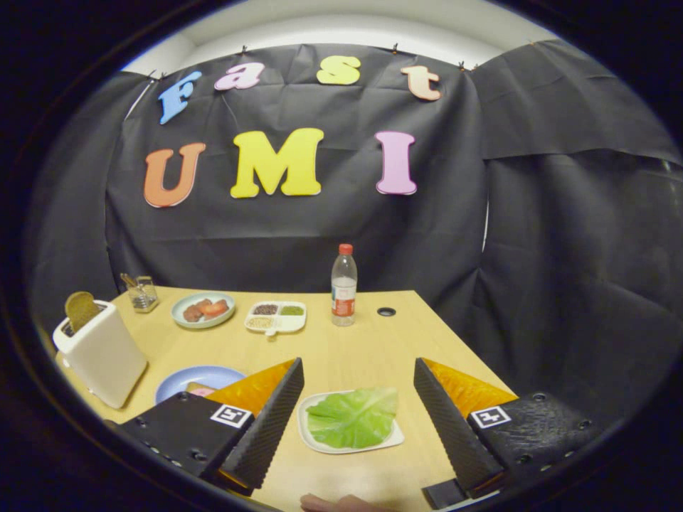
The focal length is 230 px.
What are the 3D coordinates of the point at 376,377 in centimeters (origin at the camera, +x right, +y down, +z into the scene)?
(5.8, 26.3, 37.0)

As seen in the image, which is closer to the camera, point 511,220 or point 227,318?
point 227,318

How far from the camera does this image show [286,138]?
77.4cm

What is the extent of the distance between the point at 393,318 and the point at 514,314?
20.28 inches

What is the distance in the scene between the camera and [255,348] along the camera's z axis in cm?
45.1

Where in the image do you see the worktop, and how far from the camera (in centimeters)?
(348, 355), 44.3 centimeters

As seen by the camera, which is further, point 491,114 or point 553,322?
point 491,114

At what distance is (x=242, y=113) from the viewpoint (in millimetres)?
709

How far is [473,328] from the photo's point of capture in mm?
890

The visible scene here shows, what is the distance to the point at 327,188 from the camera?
2.780 feet

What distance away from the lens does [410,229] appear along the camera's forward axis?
36.02 inches

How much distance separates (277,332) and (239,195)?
61.9 centimetres

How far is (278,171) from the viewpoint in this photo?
0.81m

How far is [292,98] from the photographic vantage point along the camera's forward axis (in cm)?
71.9

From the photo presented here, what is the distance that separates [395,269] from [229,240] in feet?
2.29

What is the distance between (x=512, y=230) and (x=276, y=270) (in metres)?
0.94

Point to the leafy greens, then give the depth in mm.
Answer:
[353,417], 265 mm

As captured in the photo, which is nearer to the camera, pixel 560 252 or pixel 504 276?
pixel 560 252

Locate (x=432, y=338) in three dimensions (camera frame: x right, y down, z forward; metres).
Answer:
(0.216, 0.231, 0.494)
